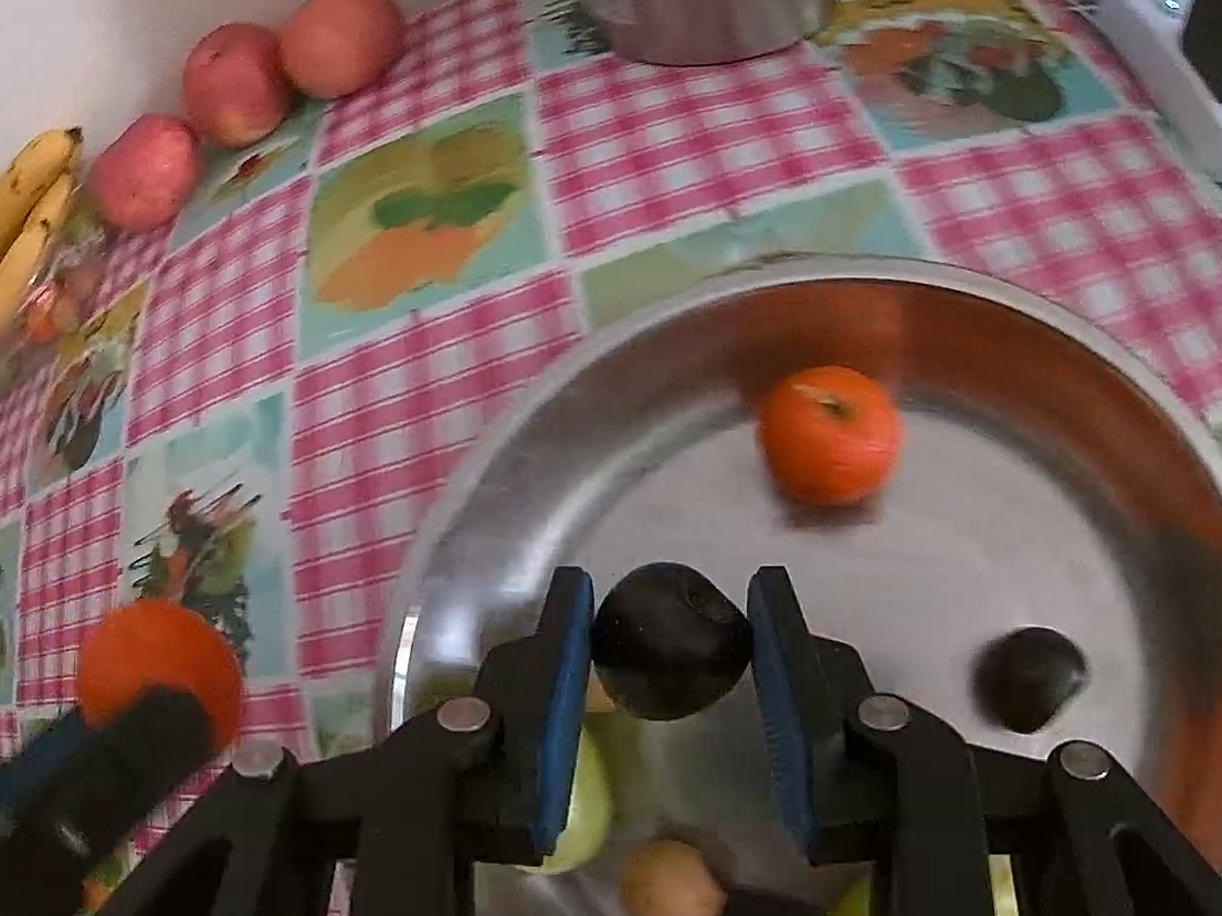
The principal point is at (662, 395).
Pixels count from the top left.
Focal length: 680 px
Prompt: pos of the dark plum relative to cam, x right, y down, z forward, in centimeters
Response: (0.2, 4.0, 10.7)

